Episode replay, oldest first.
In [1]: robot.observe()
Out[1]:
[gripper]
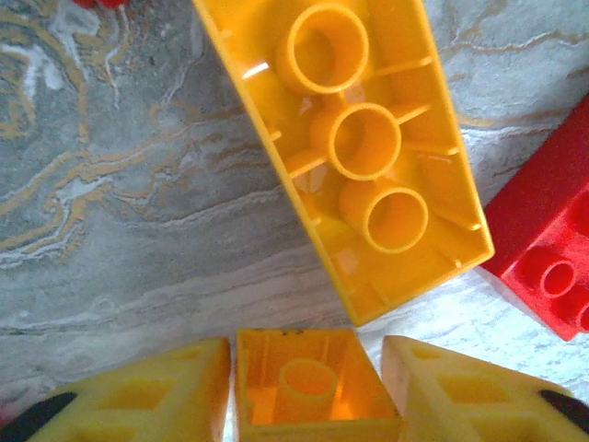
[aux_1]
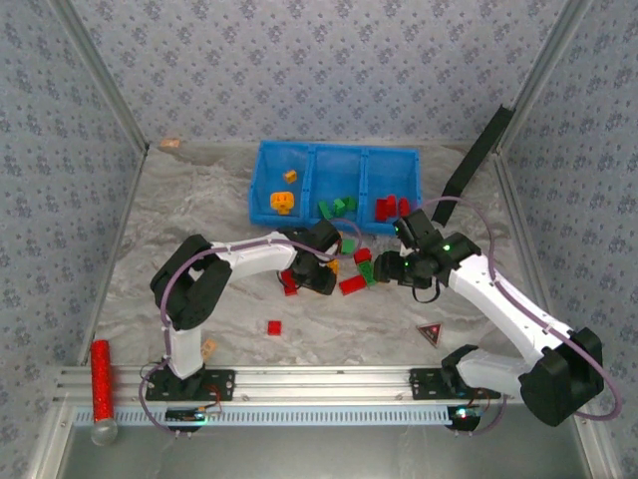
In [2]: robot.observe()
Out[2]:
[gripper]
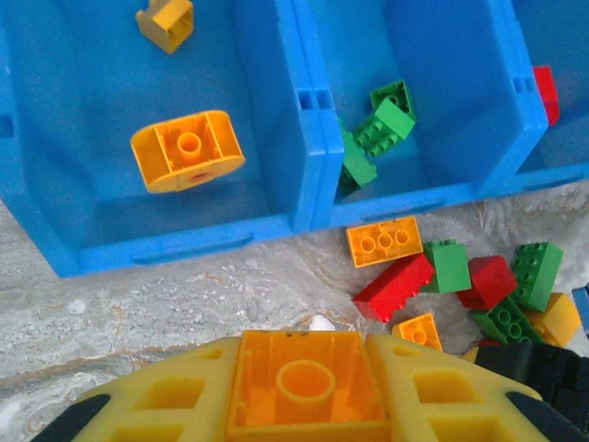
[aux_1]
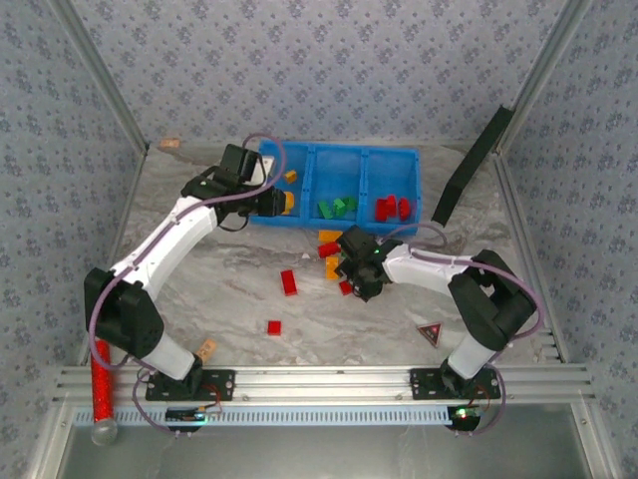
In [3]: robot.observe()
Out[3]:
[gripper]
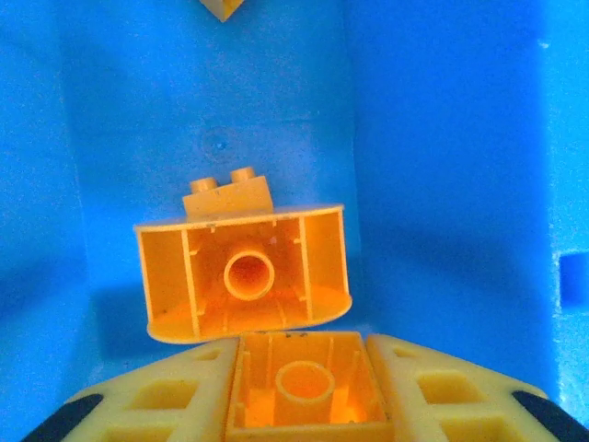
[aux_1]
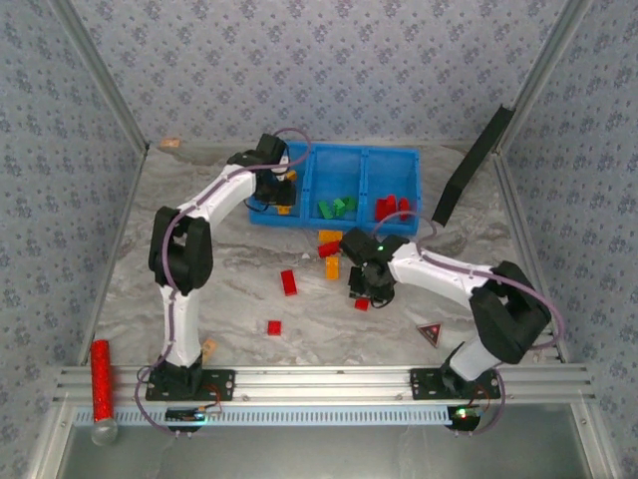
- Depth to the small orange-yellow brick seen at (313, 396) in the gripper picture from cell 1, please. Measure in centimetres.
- Roughly 7.5 centimetres.
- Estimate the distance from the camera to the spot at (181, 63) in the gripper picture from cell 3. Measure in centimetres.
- Around 15.9 centimetres.
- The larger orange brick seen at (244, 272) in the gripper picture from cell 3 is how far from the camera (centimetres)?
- About 12.5 centimetres from the camera.
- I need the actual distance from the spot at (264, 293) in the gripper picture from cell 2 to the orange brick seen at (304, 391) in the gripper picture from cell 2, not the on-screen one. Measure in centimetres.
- Around 20.6 centimetres.
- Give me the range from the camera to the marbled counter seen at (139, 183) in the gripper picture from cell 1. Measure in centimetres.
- Roughly 7.7 centimetres from the viewpoint.
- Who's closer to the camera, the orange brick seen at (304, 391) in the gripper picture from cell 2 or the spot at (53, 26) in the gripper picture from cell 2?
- the orange brick seen at (304, 391) in the gripper picture from cell 2
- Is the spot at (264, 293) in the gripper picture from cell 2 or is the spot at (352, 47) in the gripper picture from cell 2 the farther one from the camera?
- Looks like the spot at (352, 47) in the gripper picture from cell 2.
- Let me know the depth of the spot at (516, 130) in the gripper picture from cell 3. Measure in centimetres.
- Its depth is about 7.6 centimetres.
